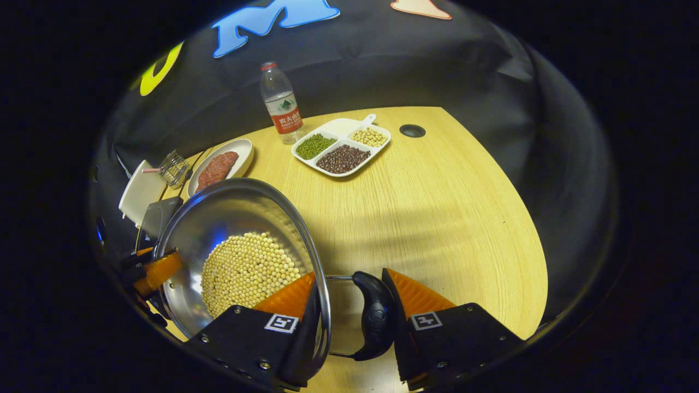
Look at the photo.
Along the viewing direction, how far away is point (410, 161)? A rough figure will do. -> ~27 cm
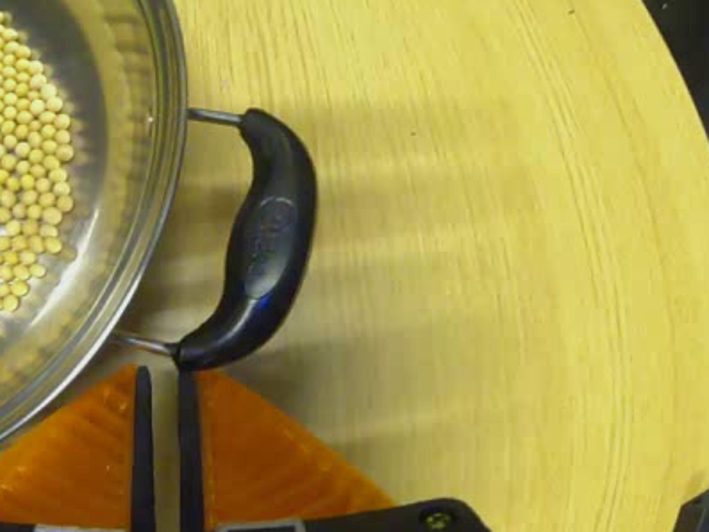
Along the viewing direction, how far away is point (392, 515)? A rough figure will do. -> ~9 cm
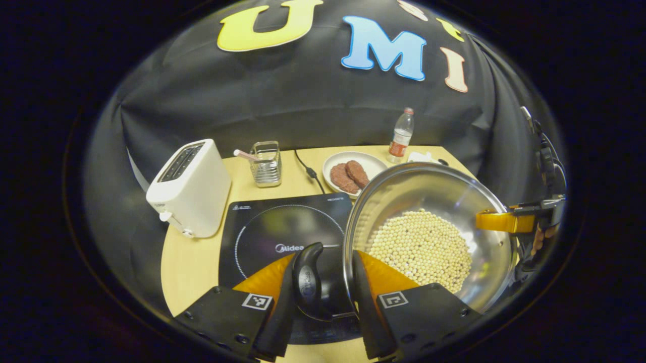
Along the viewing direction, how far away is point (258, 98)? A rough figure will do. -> ~42 cm
